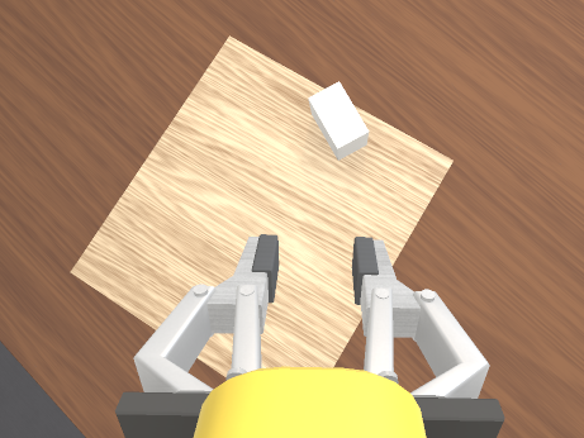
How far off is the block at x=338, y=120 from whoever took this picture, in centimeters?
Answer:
39.7 centimeters.
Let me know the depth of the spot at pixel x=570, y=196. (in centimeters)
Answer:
40.7 centimeters.
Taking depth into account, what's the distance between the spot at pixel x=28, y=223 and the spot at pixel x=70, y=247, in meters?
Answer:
0.056 meters.
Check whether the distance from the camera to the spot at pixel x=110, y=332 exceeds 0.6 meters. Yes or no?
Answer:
No.
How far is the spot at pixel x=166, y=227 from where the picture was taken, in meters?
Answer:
0.454 meters.
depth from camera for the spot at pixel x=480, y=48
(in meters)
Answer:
0.436 meters.
